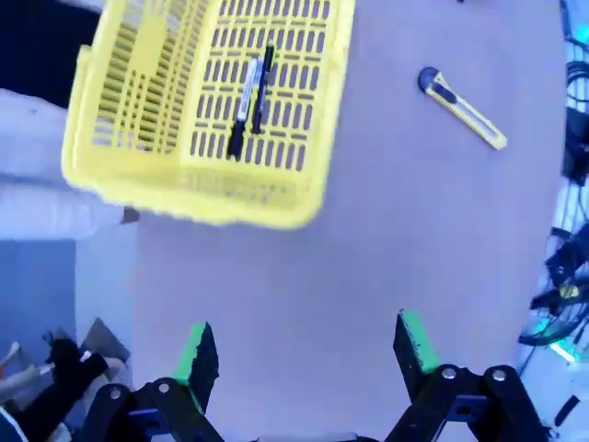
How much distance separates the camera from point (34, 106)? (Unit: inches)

Approximately 11.8 in.

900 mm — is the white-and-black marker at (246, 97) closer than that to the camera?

Yes.

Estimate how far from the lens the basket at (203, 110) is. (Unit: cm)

Approximately 43.2 cm.

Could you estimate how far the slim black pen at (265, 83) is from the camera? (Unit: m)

Approximately 0.406 m.

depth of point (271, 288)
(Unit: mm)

Approximately 444 mm.

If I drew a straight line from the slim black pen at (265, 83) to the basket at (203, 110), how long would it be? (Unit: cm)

Approximately 9.5 cm.

